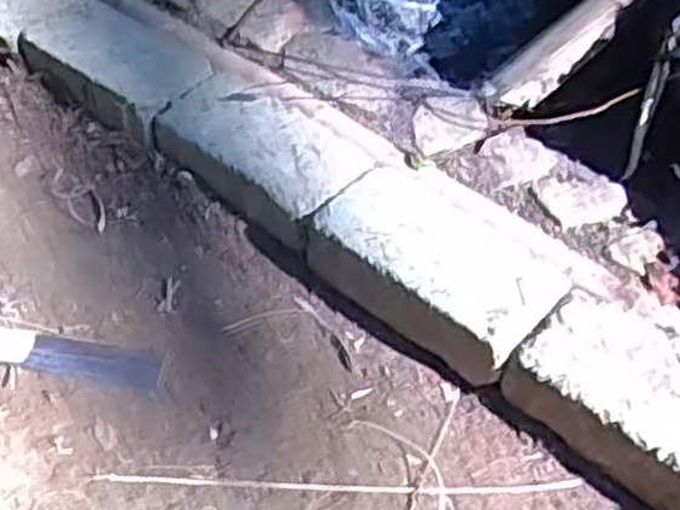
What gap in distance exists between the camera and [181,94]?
2.974ft

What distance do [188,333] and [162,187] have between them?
0.176 meters

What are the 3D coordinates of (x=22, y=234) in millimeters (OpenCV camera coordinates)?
(-317, -21, 869)

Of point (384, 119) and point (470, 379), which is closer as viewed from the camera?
point (470, 379)

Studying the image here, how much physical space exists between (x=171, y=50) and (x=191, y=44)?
0.042 m

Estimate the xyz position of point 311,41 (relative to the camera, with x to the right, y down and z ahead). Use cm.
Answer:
(-3.3, -23.8, 100.4)

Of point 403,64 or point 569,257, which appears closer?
point 569,257

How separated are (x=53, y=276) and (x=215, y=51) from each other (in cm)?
31.8

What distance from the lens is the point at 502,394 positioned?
0.765 metres

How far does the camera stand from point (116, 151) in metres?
0.931

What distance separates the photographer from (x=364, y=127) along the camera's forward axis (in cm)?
92.9

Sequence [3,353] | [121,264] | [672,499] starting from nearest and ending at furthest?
[672,499]
[3,353]
[121,264]

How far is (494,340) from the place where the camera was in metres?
0.738

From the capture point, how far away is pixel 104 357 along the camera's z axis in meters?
0.779

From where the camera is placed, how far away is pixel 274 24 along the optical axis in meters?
1.020

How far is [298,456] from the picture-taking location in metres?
0.739

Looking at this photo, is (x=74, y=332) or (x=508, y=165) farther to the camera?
(x=508, y=165)

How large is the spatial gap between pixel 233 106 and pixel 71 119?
0.629 feet

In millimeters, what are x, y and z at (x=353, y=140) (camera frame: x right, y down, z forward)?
(12, -113, 893)

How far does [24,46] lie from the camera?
967 millimetres

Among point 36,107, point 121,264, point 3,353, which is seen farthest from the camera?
point 36,107

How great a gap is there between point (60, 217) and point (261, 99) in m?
0.236

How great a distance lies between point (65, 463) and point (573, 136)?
0.589 meters
